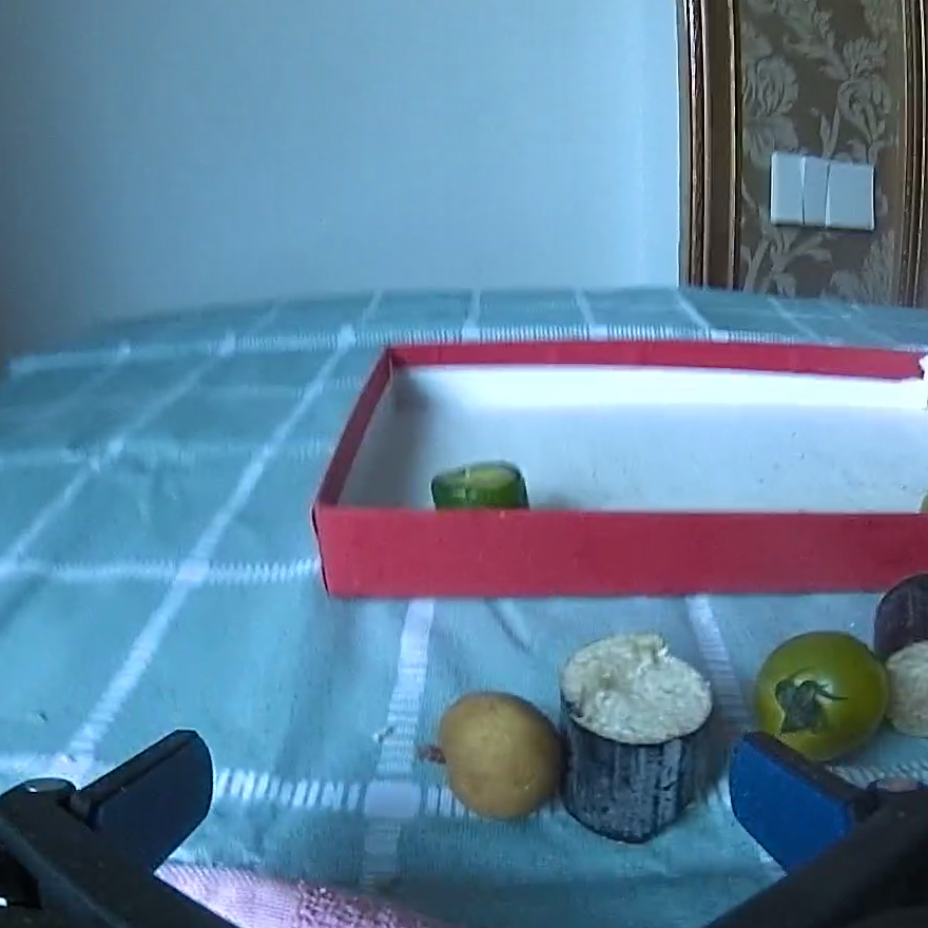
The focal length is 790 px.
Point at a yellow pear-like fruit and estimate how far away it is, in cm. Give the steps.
Location: (501, 753)
Edge pixels: (461, 696), (537, 810)
Size in pixels = sqrt((537 - 461)^2 + (810 - 696)^2) = 137 px
True size ≈ 3.1 cm
Distance from the camera = focal length * true size / size in pixels = 790 * 3.1 / 137 = 17.9 cm
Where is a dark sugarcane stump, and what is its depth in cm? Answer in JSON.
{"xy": [635, 734], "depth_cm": 16.1}
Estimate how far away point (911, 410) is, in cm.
38.8
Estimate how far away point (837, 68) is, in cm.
78.6
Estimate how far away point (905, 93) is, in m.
0.817
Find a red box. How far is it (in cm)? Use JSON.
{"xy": [717, 553], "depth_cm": 23.9}
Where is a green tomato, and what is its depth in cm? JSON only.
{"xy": [823, 692], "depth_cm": 17.0}
